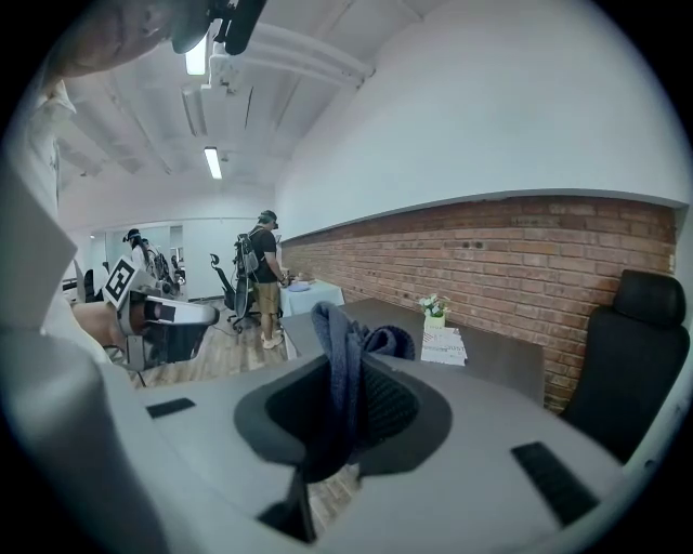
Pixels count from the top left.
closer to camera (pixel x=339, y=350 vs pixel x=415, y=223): pixel x=339, y=350
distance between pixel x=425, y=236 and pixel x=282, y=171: 365.8 cm
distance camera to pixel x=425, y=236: 96.2 cm
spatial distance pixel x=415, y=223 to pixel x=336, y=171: 100.5 cm
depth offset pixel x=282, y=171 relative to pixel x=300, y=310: 172.8 cm
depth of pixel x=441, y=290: 89.8 cm
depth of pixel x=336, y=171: 149.0 cm
